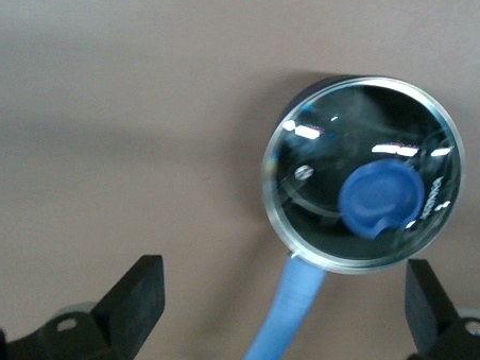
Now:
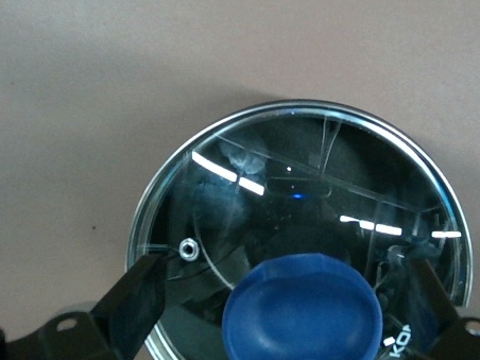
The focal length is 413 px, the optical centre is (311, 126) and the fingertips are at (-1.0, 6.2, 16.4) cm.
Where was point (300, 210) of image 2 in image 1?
[359, 144]
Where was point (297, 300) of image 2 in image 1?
[377, 186]
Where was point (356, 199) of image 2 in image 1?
[387, 132]
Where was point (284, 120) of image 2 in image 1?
[342, 90]
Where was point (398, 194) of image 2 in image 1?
[411, 128]
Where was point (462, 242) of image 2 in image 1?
[455, 153]
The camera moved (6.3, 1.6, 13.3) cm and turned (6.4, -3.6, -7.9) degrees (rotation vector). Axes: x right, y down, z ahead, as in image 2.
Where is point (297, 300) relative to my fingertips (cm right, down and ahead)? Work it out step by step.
Match in image 1: (377, 186)
Lens distortion: small
Without the rotation = (377, 186) rotated by (-6.4, 3.6, 7.9) degrees = (393, 246)
Disparity in x = 393 - 297 = 96 px
Pixels from centre = 393 - 311 = 82 px
Depth = (focal length · move right - pixels from centre · move ahead) / disparity = (413 · 6.3 - 82 · 13.3) / 96 = (2601.9 - 1090.6) / 96 = 1511.3 / 96 = 15.7 cm
Right of the camera = (x - centre x) · depth / focal length = (297 - 311) · 15.7 / 413 = -0.5 cm
Down from the camera = (y - centre y) · depth / focal length = (300 - 126) · 15.7 / 413 = 6.6 cm
Offset = (right, down, depth) - fingertips = (-0.5, 6.6, 15.7) - (-1.0, 6.2, 16.4) = (0.5, 0.4, -0.7) cm
If I closed now, would that point be between the fingertips? yes
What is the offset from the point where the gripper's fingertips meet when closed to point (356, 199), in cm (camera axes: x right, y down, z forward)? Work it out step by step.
Match in image 1: (387, 132)
Lens distortion: small
Without the rotation = (387, 132) rotated by (-6.4, 3.6, 7.9) degrees = (410, 191)
Disparity in x = 410 - 356 = 54 px
Pixels from centre = 410 - 311 = 99 px
Depth = (focal length · move right - pixels from centre · move ahead) / disparity = (413 · 6.3 - 99 · 13.3) / 54 = (2601.9 - 1316.7) / 54 = 1285.2 / 54 = 23.8 cm
Right of the camera = (x - centre x) · depth / focal length = (356 - 311) · 23.8 / 413 = 2.6 cm
Down from the camera = (y - centre y) · depth / focal length = (199 - 126) · 23.8 / 413 = 4.2 cm
Offset = (right, down, depth) - fingertips = (2.6, 4.2, 23.8) - (-1.0, 6.2, 16.4) = (3.6, -2.0, 7.4) cm
If I closed now, would that point be between the fingertips? no
